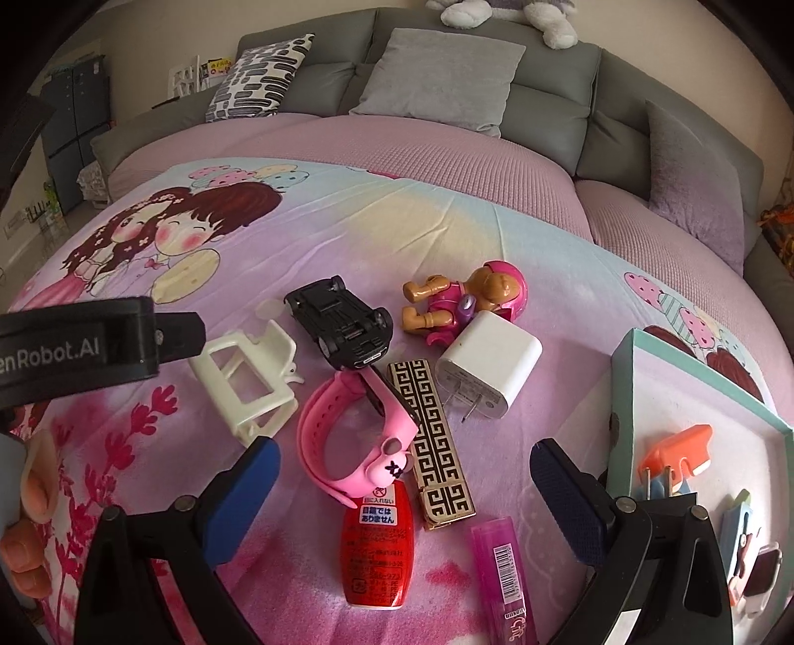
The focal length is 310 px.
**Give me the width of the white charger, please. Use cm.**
4.0 centimetres

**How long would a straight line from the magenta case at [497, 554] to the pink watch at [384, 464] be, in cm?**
6.1 centimetres

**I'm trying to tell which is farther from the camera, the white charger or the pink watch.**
The white charger

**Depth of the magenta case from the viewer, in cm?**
9.8 centimetres

